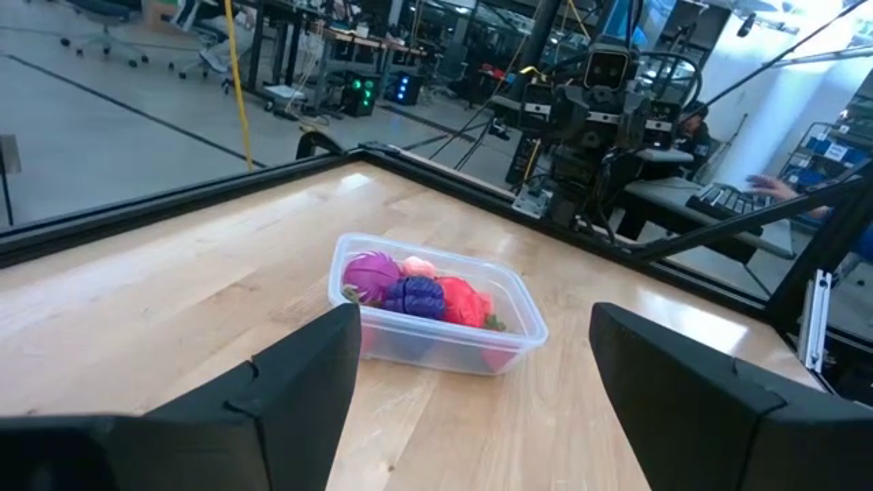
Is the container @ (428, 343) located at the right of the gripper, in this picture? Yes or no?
No.
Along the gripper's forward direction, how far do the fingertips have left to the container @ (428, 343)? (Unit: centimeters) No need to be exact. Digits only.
19
